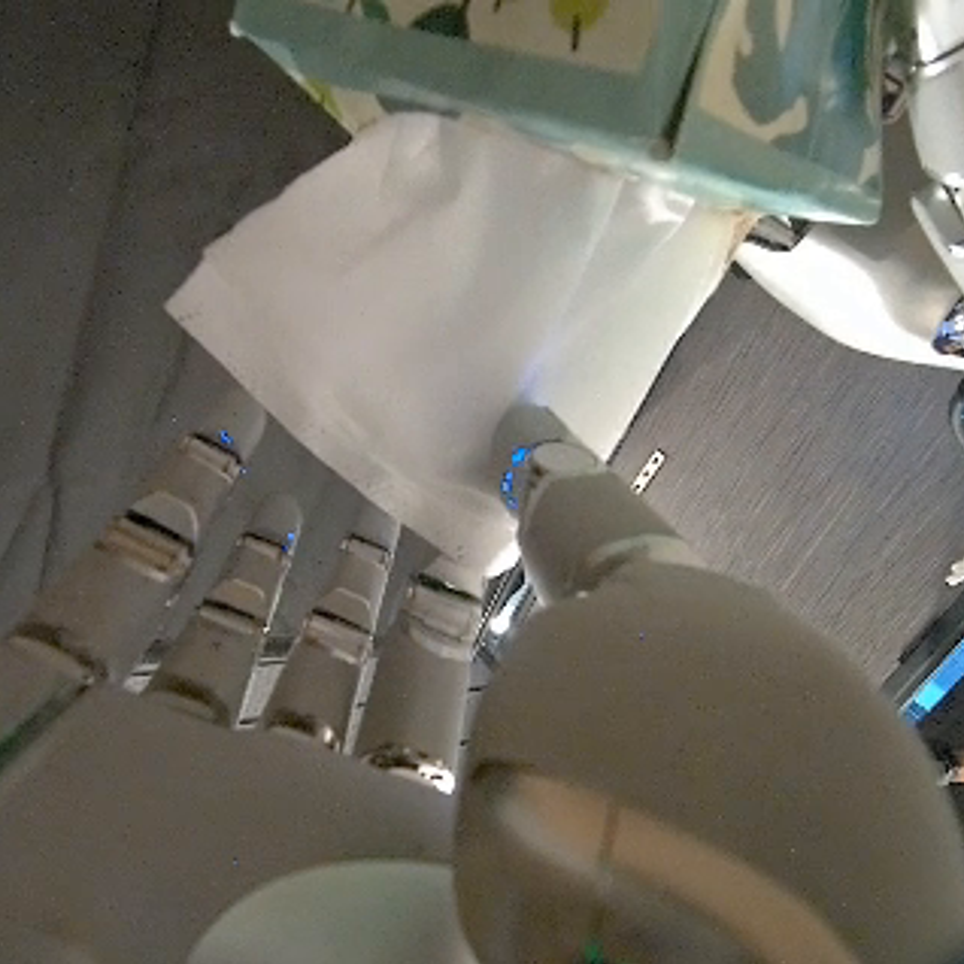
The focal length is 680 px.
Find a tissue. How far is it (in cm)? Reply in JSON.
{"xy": [416, 319], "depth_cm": 12.2}
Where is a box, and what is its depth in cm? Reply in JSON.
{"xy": [538, 74], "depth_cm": 9.2}
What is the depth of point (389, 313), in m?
0.121
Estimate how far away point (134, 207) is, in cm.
54.5
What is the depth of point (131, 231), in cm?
55.3
